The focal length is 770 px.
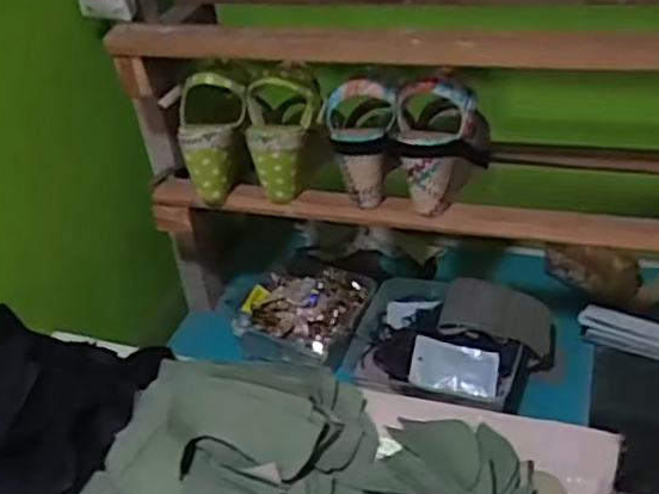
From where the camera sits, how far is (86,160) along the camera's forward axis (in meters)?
0.974

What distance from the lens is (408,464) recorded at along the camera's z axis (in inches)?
26.90

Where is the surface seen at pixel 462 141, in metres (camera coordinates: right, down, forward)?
(0.142, -0.113, 0.819)

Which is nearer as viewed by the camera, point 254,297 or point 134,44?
point 134,44

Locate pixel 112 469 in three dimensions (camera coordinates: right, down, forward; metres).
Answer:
(-0.193, 0.198, 0.687)

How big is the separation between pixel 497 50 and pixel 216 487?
467 millimetres

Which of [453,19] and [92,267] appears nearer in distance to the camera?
[453,19]

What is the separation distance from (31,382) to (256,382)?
226mm

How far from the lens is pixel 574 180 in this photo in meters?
0.930

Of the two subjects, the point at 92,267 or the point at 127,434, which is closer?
the point at 127,434

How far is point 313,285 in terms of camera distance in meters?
1.031

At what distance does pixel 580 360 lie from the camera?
99.1 centimetres

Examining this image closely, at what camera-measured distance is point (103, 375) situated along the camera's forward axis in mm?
771

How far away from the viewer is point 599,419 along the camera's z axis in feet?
3.912

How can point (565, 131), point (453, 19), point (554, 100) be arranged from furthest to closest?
point (565, 131) → point (554, 100) → point (453, 19)

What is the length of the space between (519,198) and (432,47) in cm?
29.0

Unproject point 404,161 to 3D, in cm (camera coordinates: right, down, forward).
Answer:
(7.7, -8.8, 79.3)

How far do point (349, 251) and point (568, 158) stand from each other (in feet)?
1.356

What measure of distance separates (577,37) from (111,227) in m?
0.634

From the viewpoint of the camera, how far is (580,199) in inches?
37.89

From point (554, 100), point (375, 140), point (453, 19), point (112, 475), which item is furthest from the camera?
point (554, 100)

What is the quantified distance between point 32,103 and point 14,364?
0.327 metres

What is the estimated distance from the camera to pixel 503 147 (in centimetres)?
94.8
